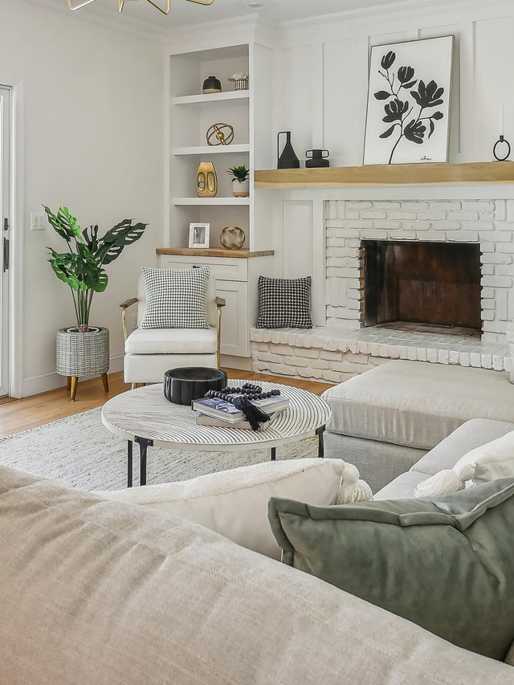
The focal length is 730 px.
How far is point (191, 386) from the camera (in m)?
2.924
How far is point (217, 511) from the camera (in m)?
0.972
